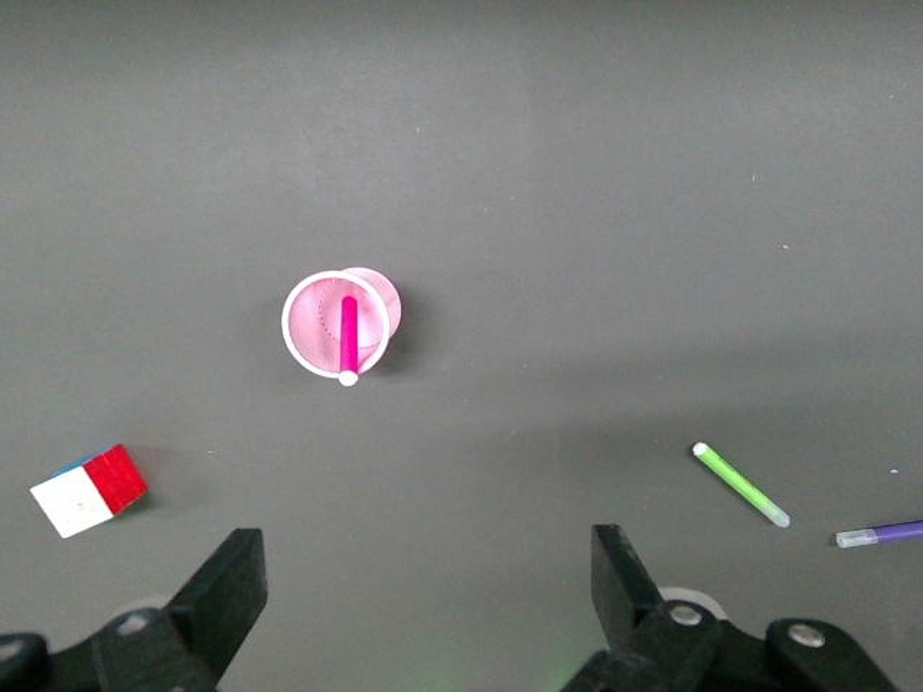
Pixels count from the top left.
**Question:** After going 0.5 metres forward, am I still short of the pink cup?
**Answer:** no

**Question:** So is the pink cup left of the fingers, or right of them?
**Answer:** left

**Question:** Along the approach direction, how far is the pink marker at x=351, y=306 past the fingertips, in meters? No need to be exact.
**Answer:** about 0.35 metres

**Question:** In the gripper frame, how far must I translate up or down so I'm aligned with the pink marker at x=351, y=306, in meters? No need to be exact.
**Answer:** up: 0.07 metres

**Question:** I'm the arm. In my wrist camera, how far is the pink cup above or below where I'm pointing, in meters? No need to be exact.
**Answer:** up: 0.06 metres

**Question:** Looking at the gripper, is the pink marker at x=351, y=306 off to its left or its right?
**Answer:** left

